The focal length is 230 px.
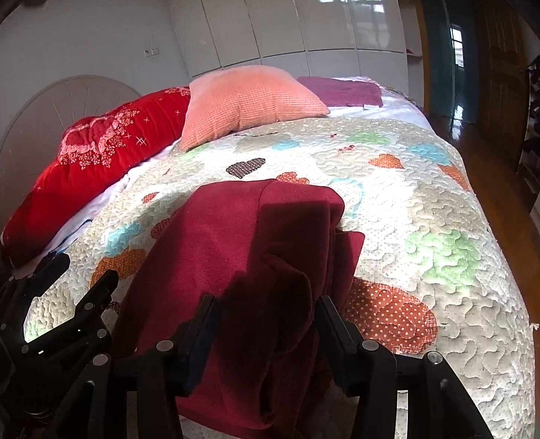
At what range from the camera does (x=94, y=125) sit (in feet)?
1.903

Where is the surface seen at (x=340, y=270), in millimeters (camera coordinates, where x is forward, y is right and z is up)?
(194, 64, -44)

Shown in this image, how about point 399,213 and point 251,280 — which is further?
point 399,213

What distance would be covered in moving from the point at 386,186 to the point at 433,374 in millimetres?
295

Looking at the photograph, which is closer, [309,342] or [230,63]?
[309,342]

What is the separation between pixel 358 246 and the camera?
0.212 metres

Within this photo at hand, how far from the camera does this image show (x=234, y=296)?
5.53 inches

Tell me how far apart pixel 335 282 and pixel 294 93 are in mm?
535

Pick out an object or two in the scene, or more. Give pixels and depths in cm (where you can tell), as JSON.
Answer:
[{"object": "wooden floor", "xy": [483, 155]}, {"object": "garment", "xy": [232, 240], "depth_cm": 19.7}]

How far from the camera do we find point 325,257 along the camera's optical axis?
158 millimetres

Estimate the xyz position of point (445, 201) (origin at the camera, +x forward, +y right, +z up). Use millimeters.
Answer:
(251, 245, 32)

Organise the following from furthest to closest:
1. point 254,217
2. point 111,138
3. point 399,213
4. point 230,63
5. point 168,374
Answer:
point 230,63 → point 111,138 → point 399,213 → point 254,217 → point 168,374

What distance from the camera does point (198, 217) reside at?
0.232 m

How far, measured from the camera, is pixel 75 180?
0.467 m

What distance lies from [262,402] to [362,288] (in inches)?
5.41

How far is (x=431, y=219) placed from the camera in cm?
23.4

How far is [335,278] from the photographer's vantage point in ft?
0.620

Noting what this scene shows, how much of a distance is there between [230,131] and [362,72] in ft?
5.548
